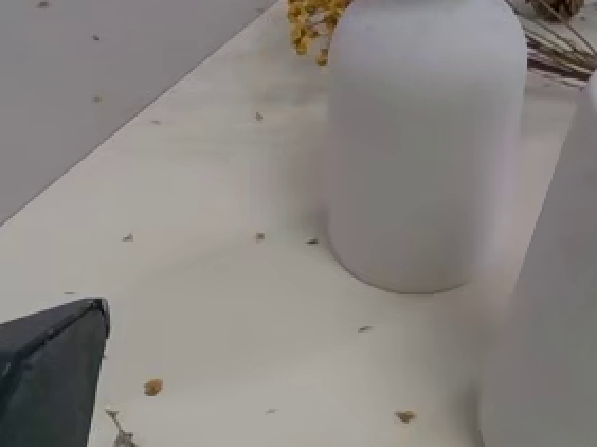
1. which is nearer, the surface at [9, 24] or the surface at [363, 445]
the surface at [363, 445]
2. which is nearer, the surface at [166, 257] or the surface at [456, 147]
the surface at [456, 147]
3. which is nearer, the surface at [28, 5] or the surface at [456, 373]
the surface at [456, 373]
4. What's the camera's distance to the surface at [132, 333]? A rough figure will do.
13in
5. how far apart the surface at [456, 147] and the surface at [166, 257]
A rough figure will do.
5in
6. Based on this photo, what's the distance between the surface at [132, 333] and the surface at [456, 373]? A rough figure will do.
5in
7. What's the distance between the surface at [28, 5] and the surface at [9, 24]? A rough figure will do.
1in
